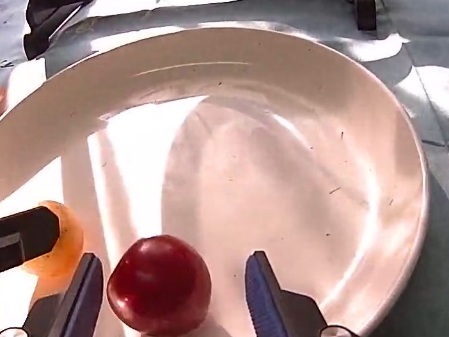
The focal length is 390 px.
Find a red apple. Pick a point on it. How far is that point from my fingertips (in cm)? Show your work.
Where the fingertips would meet: at (180, 271), depth ≈ 12.9 cm
Red apple: at (160, 285), depth ≈ 13.1 cm
Ahead = object depth − fingertip depth = 13.1 − 12.9 = 0.2 cm
Right of the fingertips ≈ -0.7 cm
Down from the fingertips ≈ 0.6 cm
Total distance = √(ahead² + right² + down²) = √(0.2² + (-0.7)² + 0.6²) = 0.9 cm
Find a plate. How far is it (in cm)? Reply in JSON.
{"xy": [310, 104], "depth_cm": 23.0}
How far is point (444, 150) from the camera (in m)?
0.18
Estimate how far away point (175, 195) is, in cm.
20.9
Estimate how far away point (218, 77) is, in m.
0.27
